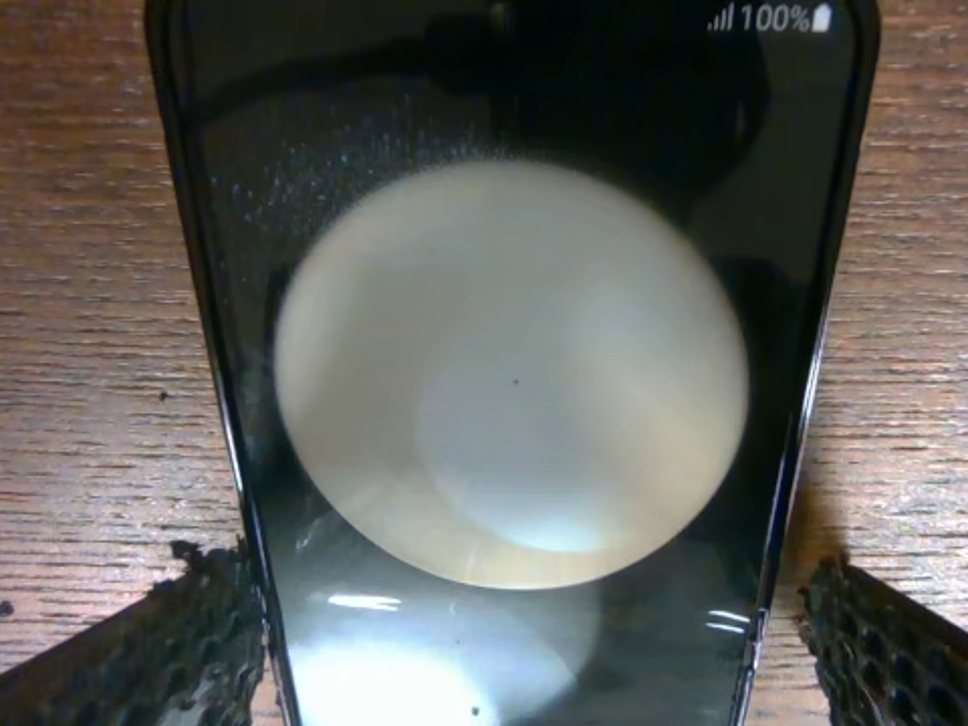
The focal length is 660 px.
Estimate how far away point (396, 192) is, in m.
0.07
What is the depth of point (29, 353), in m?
0.09
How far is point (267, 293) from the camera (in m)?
0.08
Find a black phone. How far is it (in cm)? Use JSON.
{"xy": [688, 99], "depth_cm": 6.9}
